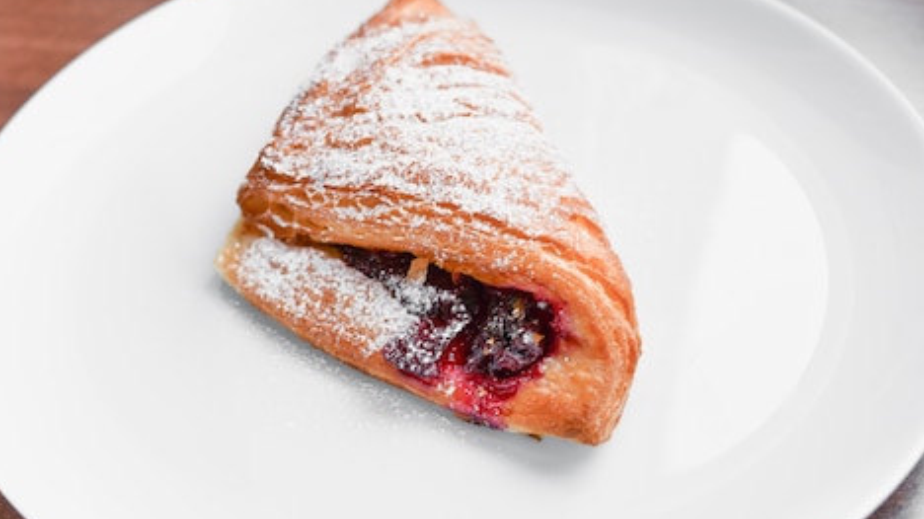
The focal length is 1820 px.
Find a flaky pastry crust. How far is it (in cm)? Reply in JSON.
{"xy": [443, 208], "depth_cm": 43.1}
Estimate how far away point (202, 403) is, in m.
0.432
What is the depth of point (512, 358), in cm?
42.3
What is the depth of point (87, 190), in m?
0.489
